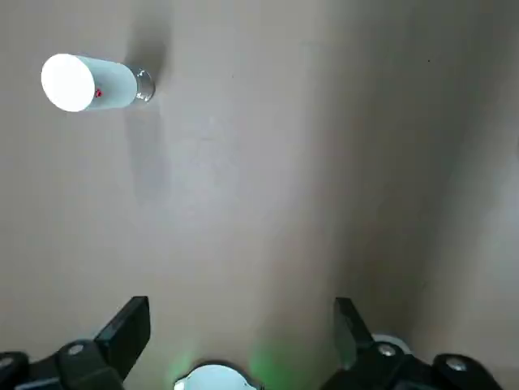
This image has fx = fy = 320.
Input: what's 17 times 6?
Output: 102
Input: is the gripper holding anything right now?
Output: no, its black fingers are open with nothing between them.
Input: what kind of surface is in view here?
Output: a plain, smooth greyish-beige surface
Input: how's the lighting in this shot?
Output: uneven, with soft shadows and some glare
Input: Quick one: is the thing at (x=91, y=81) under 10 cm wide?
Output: Yes.
